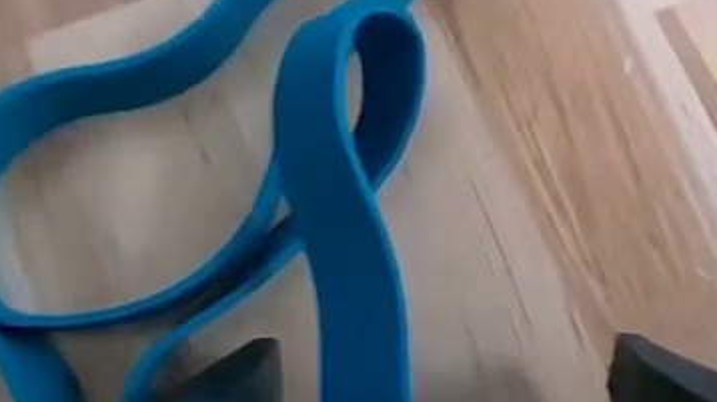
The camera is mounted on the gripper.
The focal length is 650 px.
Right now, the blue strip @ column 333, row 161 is 40 mm from the gripper tips.
